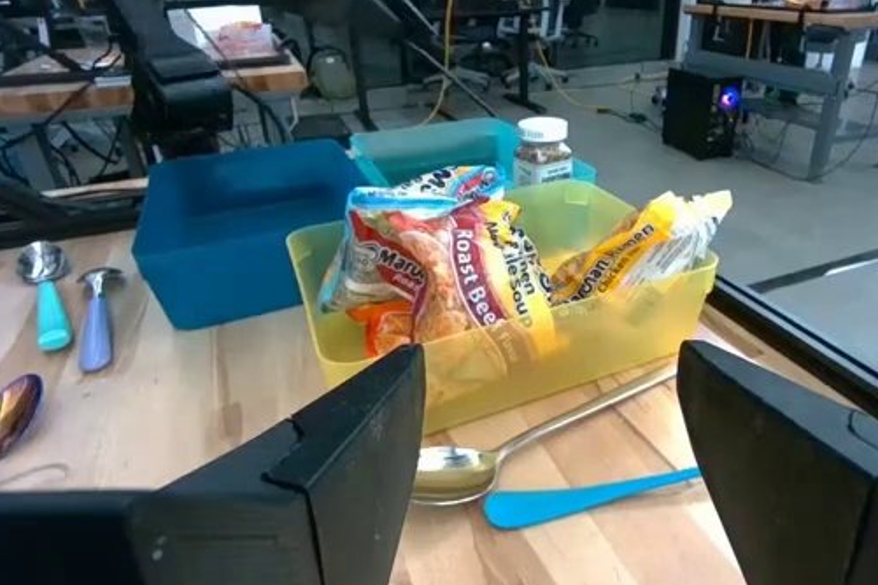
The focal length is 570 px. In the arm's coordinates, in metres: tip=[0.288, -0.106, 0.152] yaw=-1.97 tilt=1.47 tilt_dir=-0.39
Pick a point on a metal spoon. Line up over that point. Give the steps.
Metal spoon: pixel (456, 470)
Spot straight below the gripper: below the image
Gap right in the image ≈ -0.046 m
Gap up in the image ≈ 0.121 m
Image right, in the arm's axes = (cos(yaw), sin(yaw)) = (cos(-1.97), sin(-1.97)) = (-0.389, -0.921)
Image up, in the arm's axes = (-sin(yaw), cos(yaw)) = (0.921, -0.389)
Move = gap right × image right + gap up × image up = -0.046 × (-0.389, -0.921) + 0.121 × (0.921, -0.389) = (0.129, -0.005) m
Target = tip + move = (0.288, -0.106) + (0.129, -0.005) = (0.417, -0.111) m
Distance to move = √(0.129² + (-0.005)²) = 0.129 m
Lined up to begin with (within 0.02 m)? 0.129 ≥ 0.02, so no
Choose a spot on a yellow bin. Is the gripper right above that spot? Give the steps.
Yellow bin: pixel (621, 330)
Spot straight below the gripper: below the image
Gap right in the image ≈ 0.050 m
Gap up in the image ≈ 0.208 m
Image right, in the arm's axes = (cos(yaw), sin(yaw)) = (cos(-1.97), sin(-1.97)) = (-0.389, -0.921)
Image up, in the arm's axes = (-sin(yaw), cos(yaw)) = (0.921, -0.389)
Move = gap right × image right + gap up × image up = 0.050 × (-0.389, -0.921) + 0.208 × (0.921, -0.389) = (0.172, -0.127) m
Target = tip + move = (0.288, -0.106) + (0.172, -0.127) = (0.460, -0.233) m
Distance to move = √(0.172² + (-0.127)²) = 0.214 m
Lined up (within 0.02 m)? 0.214 ≥ 0.02, so no
